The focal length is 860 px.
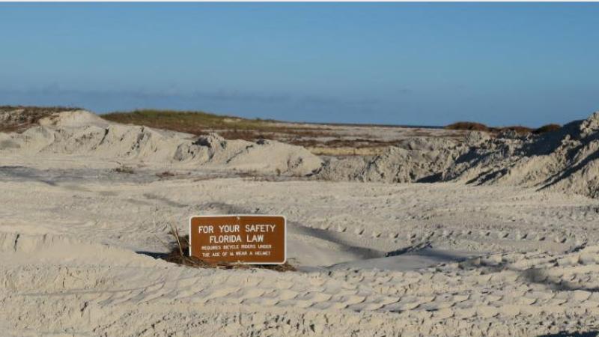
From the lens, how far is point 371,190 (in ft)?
62.2

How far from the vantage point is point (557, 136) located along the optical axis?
2170 cm

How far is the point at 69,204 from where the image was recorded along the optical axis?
663 inches

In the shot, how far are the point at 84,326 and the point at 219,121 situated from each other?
184ft

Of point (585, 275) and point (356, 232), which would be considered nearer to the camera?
point (585, 275)

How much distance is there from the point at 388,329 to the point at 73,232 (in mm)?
7659

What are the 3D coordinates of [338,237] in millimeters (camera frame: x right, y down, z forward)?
(642, 1131, 13969)

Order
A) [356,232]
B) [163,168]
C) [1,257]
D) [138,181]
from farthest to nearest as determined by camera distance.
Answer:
1. [163,168]
2. [138,181]
3. [356,232]
4. [1,257]

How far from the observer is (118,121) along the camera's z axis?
45656mm

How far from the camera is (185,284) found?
8.08m

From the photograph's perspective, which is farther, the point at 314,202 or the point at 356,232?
the point at 314,202

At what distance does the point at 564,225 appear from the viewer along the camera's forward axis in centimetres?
1468

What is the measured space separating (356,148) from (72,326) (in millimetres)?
29895

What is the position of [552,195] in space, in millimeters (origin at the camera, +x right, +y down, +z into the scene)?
(5273, 570, 17844)

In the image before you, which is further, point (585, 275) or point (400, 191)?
point (400, 191)

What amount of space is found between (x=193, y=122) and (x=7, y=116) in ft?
62.6

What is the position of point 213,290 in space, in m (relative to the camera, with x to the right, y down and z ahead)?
(-0.80, 1.14, 7.95)

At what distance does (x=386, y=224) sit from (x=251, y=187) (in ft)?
18.0

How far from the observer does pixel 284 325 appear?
7.11m

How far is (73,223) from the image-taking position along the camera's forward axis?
14.5m

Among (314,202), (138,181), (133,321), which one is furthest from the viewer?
(138,181)

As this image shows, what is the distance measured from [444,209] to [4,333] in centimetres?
1016

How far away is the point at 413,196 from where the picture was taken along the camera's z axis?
1798cm
